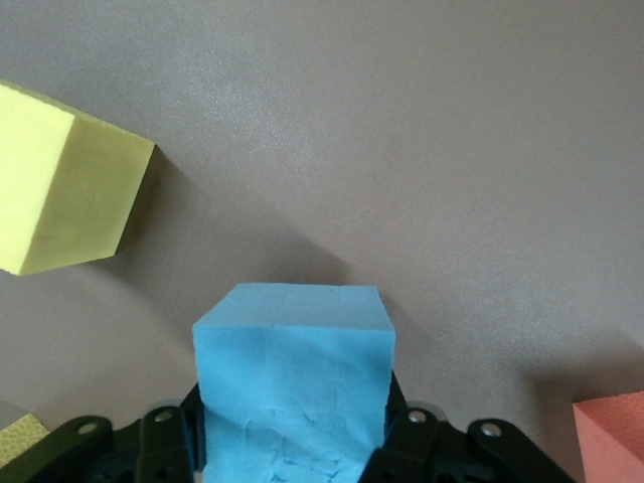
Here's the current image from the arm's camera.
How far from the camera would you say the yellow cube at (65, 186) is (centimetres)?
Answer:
14.4
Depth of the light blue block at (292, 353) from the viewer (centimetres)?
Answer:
11.6
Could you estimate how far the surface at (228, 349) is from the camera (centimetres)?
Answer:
11.7
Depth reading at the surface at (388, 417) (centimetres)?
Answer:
12.1
